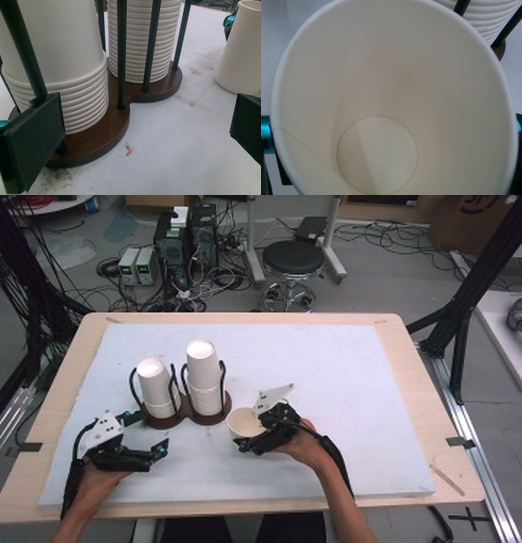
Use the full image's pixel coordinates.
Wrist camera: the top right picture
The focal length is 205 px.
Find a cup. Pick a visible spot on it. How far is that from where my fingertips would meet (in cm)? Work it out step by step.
Where the fingertips would meet: at (378, 124), depth: about 11.2 cm
Cup: at (392, 112), depth: about 12.9 cm
Forward = object depth - fingertip depth = 12.9 - 11.2 = 1.7 cm
Right of the fingertips: about 1.1 cm
Down from the fingertips: about -0.6 cm
Straight-line distance = sqrt(forward^2 + right^2 + down^2) = sqrt(1.7^2 + 1.1^2 + (-0.6)^2) = 2.1 cm
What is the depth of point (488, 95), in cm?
7.5
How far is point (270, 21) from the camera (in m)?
0.21
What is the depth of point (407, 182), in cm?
11.3
